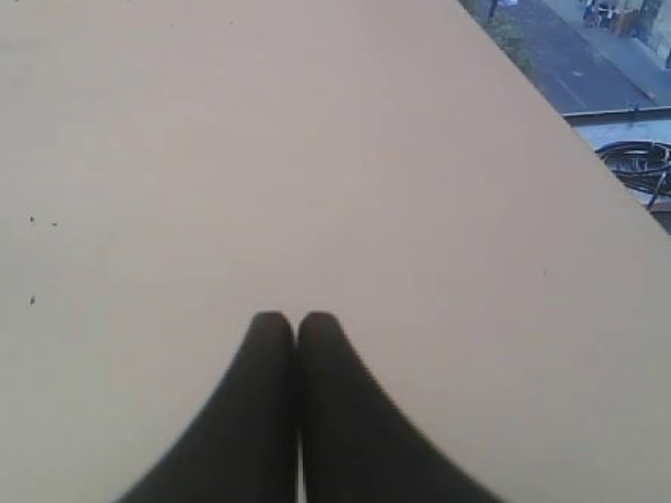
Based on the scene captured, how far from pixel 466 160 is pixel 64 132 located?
0.796 ft

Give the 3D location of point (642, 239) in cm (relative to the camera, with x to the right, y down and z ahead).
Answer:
(16.1, -0.7, 41.3)

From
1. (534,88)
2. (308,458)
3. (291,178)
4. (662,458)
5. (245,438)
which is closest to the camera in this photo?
(245,438)

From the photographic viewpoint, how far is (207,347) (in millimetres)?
327

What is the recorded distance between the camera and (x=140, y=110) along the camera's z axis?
464mm

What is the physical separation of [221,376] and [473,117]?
10.47 inches

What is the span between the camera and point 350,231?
39.4 centimetres

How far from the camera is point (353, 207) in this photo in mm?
411

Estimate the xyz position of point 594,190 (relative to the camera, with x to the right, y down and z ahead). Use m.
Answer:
(0.147, -0.036, 0.443)

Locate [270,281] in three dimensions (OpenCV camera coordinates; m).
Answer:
(-0.031, 0.015, 0.360)

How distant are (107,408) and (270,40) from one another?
1.122 ft

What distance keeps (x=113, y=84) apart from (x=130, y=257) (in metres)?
0.17

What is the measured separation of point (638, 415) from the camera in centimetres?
32.5

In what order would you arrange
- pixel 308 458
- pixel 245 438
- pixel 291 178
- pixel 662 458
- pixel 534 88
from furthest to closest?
pixel 534 88 → pixel 291 178 → pixel 662 458 → pixel 308 458 → pixel 245 438

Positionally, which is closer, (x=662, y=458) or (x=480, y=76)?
(x=662, y=458)

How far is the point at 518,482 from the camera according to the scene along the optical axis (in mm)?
295

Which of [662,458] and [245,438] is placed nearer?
[245,438]

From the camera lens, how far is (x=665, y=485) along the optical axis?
30.1 cm

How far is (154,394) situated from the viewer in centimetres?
30.6

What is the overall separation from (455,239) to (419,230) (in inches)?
0.76

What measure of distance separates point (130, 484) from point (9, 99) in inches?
11.37

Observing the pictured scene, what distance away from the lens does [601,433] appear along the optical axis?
12.43 inches

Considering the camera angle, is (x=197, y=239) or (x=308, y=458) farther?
(x=197, y=239)
